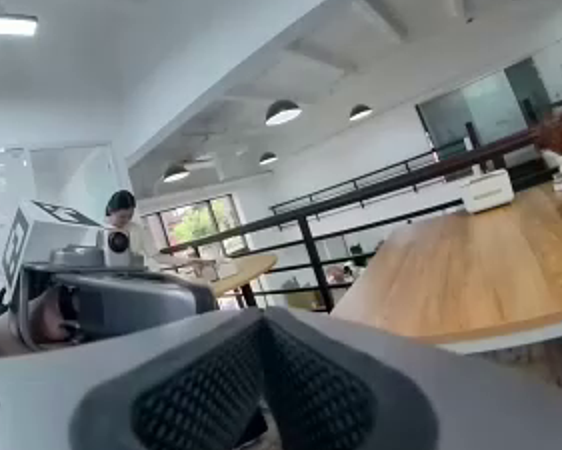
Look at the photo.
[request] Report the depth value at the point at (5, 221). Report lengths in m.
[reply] 2.29 m.
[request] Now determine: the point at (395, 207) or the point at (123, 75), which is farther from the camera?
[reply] The point at (395, 207).
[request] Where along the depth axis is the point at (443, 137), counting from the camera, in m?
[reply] 6.57 m.
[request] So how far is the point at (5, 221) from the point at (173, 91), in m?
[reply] 2.12 m.
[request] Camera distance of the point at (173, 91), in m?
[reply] 2.61 m.
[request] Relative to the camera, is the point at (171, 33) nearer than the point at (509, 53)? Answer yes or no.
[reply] Yes.
